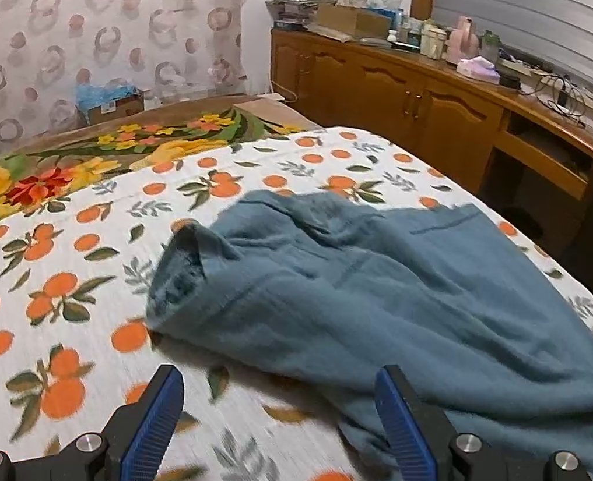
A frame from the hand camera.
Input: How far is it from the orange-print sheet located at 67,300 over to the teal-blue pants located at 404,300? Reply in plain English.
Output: Best guess: 201mm.
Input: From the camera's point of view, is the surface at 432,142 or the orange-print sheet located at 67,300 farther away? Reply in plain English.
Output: Farther: the surface at 432,142
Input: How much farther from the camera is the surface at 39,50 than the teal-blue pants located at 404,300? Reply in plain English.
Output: My estimate is 1071mm.
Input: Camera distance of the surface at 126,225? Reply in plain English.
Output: I'd estimate 248mm.
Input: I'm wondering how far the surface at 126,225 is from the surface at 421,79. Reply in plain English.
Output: approx 1324mm
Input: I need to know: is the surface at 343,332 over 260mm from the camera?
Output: No
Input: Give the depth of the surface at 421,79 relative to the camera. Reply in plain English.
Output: Depth: 1246mm.
